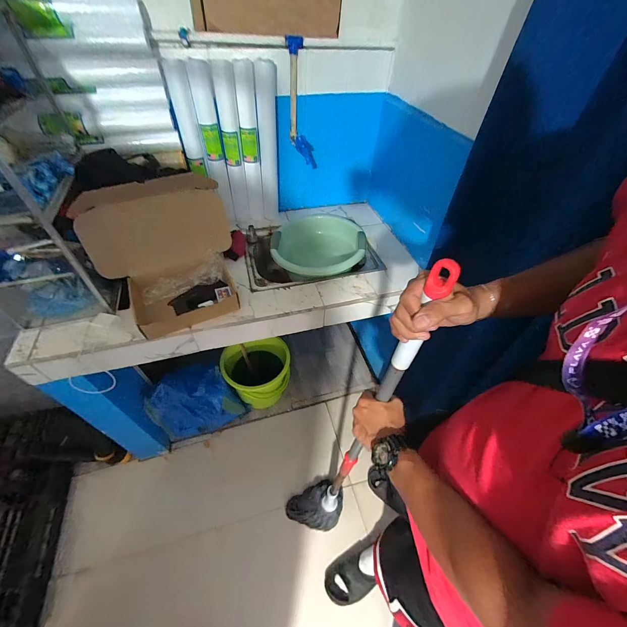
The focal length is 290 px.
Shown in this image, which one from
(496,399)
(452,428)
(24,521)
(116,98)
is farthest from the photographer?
(24,521)

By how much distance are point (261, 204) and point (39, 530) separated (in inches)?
61.76

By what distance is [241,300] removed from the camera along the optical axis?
0.908m

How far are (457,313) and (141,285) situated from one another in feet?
2.916

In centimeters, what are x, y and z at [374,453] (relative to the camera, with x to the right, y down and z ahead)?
(10.3, 23.4, 48.3)

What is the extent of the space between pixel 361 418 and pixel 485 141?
0.647m

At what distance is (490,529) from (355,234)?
3.432ft

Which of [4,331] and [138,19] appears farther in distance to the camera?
[4,331]

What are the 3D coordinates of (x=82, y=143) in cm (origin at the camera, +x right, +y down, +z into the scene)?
(-68.7, -50.6, 85.6)

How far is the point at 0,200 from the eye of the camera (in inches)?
22.74

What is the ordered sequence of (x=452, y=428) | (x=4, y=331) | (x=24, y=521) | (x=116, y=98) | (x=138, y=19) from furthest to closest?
(x=24, y=521)
(x=4, y=331)
(x=116, y=98)
(x=138, y=19)
(x=452, y=428)

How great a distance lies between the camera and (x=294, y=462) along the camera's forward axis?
1497mm

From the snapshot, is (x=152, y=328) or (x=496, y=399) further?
(x=152, y=328)

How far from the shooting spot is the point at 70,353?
0.768m

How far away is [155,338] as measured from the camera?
2.632 feet

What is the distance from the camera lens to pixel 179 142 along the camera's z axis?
0.955m

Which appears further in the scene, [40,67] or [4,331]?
[4,331]

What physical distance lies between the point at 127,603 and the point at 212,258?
4.525 ft

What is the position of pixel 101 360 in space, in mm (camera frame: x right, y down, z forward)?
(-585, 130, 797)

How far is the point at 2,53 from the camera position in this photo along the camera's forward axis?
696 mm

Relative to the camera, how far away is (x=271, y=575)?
115.8cm

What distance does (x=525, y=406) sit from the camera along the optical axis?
1.049ft

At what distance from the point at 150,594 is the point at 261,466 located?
23.59 inches
